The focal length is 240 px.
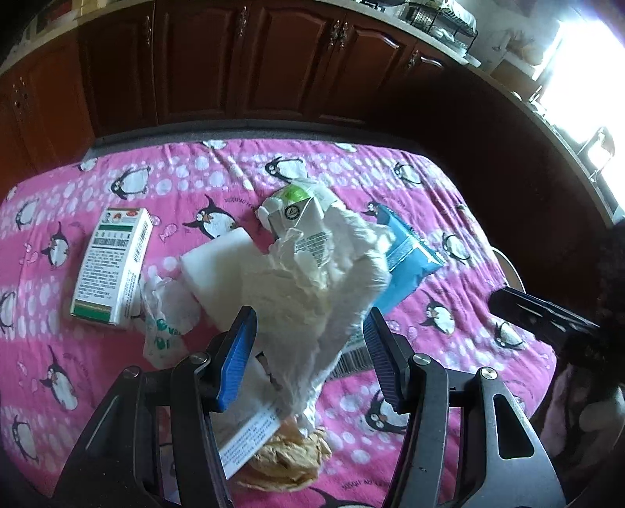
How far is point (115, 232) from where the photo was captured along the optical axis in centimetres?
15.4

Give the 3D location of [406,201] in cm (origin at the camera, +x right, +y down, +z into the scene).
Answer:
(13.2, -7.5, 30.5)

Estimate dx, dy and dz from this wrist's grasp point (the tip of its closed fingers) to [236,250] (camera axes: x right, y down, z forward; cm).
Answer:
(-5.5, -3.9, 4.4)

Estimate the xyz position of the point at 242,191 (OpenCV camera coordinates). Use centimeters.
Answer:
(-7.2, -6.8, 24.2)

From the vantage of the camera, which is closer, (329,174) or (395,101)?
(329,174)

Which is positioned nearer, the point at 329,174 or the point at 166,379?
the point at 166,379

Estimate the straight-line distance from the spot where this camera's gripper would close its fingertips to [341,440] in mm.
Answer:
113

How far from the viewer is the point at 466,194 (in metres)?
1.15

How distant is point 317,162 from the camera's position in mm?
296

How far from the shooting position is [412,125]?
129.6 cm

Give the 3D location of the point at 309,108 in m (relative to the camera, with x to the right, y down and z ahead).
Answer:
(-0.002, -0.765, 1.089)

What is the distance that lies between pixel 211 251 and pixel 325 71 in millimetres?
1151

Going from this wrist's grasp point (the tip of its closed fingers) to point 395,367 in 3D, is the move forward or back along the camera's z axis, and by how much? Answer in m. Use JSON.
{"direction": "back", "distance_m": 0.057}

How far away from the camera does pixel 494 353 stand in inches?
8.18

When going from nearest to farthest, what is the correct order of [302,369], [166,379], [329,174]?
[166,379] → [302,369] → [329,174]

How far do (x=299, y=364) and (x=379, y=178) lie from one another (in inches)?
10.92

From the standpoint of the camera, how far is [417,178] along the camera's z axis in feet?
1.12

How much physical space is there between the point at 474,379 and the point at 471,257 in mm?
283

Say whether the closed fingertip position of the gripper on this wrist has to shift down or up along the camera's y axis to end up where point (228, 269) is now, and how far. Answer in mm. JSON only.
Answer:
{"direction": "up", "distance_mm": 25}

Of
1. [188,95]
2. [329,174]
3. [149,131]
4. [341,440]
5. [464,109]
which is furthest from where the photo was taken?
[464,109]

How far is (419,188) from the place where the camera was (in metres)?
0.33

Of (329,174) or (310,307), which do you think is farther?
(329,174)

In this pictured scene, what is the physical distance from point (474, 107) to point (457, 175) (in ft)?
1.46

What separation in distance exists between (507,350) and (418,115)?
4.897 feet

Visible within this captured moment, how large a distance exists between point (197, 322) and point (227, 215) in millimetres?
110

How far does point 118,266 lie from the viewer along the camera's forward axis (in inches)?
5.64

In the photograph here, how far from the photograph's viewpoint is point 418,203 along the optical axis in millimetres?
311
